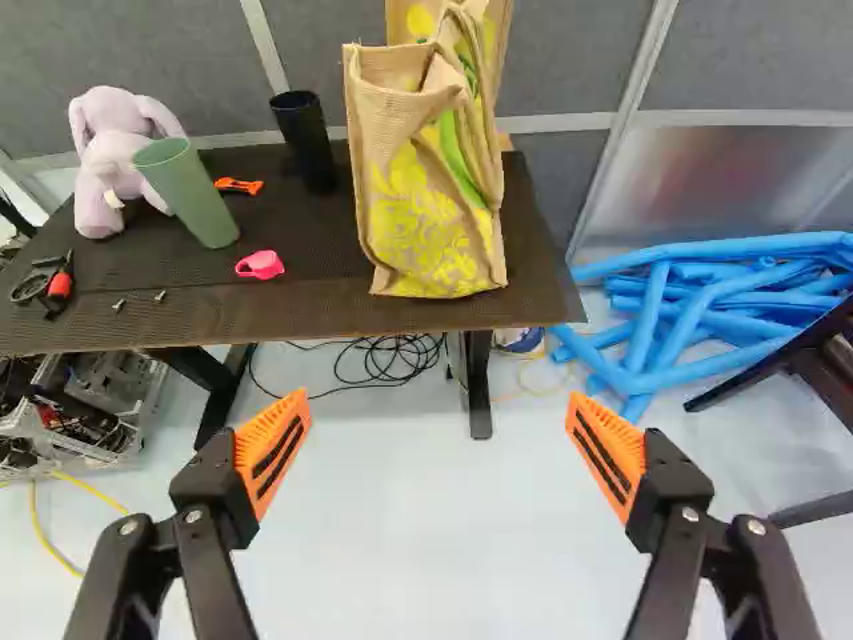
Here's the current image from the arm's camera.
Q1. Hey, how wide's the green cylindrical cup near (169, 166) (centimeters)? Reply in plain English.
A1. The true width of the green cylindrical cup near (169, 166) is 7.8 cm.

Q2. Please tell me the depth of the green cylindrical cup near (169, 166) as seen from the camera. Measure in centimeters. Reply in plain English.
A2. In camera coordinates, the green cylindrical cup near (169, 166) has a depth of 46.8 cm.

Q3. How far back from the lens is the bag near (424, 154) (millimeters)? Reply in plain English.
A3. Relative to the camera, the bag near (424, 154) sits at a depth of 347 mm.

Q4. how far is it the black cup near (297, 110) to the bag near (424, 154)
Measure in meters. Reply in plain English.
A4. From the black cup near (297, 110) to the bag near (424, 154) it is 0.365 m.

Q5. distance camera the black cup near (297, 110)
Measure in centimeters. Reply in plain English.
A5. In camera coordinates, the black cup near (297, 110) has a depth of 55.6 cm.

